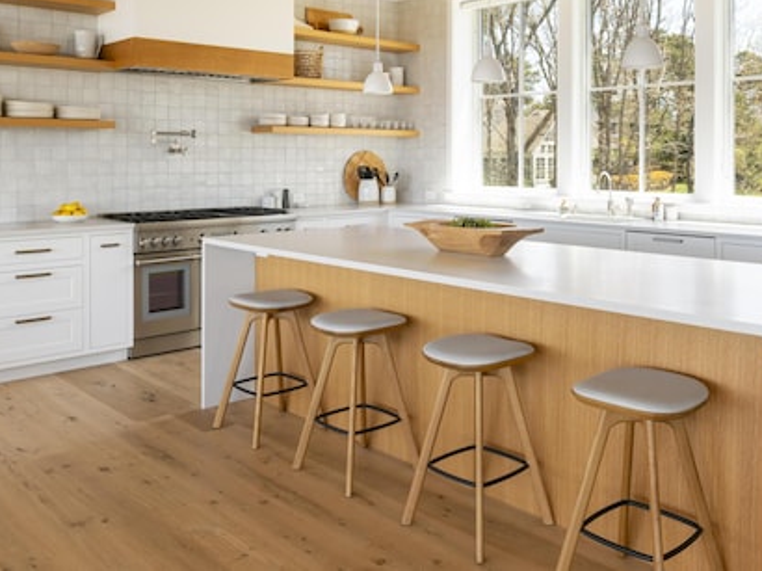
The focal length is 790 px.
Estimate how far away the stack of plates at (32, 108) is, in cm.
481.6
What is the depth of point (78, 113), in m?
5.016
